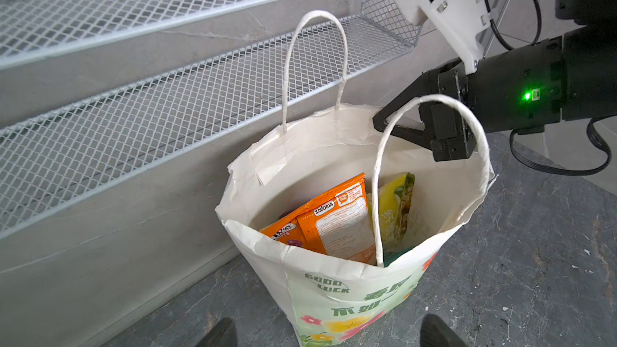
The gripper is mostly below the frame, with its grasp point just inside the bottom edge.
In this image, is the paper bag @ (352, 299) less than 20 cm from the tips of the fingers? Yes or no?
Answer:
Yes
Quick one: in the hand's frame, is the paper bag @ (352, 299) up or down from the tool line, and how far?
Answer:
6.9 cm down
